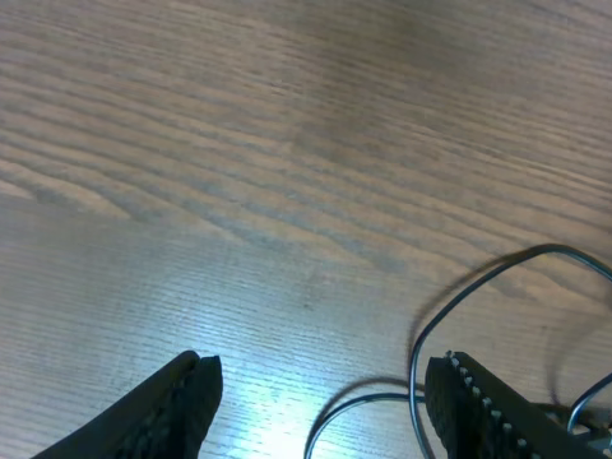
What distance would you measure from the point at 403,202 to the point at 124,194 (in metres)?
0.181

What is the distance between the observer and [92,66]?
266 millimetres

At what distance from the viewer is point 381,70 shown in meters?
0.269

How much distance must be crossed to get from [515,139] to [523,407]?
0.251 metres

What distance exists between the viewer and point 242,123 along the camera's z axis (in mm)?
269

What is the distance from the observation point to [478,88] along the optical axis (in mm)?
271

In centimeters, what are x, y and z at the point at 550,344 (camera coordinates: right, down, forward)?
(17.1, 8.1, 28.1)

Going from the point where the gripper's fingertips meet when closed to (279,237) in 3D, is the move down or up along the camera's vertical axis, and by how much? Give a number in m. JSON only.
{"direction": "up", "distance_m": 0.028}

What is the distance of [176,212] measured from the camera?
27.2cm

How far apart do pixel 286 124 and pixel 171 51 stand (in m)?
0.086

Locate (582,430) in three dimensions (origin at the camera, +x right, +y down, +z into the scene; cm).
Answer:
(19.8, 14.4, 28.4)

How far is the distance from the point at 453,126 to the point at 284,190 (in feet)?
0.393

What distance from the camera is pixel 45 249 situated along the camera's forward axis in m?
0.272

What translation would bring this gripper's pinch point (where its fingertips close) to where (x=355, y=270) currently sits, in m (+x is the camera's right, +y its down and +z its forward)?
(0.029, -0.006, 0.180)

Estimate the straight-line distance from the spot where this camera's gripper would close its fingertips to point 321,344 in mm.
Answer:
188

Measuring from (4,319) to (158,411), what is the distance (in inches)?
10.61

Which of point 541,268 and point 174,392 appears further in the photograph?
point 541,268

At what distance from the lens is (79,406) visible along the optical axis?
0.911ft

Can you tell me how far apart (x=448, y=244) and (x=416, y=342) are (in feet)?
0.230

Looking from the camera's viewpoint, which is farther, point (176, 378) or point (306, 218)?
point (306, 218)

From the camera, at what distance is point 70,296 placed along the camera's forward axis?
0.274 meters

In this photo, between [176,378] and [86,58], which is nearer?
[176,378]

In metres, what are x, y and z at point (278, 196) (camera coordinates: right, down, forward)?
(-0.018, -0.021, 0.272)

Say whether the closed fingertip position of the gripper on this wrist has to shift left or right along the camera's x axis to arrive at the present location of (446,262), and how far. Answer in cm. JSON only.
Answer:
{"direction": "right", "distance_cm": 9.2}

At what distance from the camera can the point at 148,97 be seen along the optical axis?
26.8 centimetres
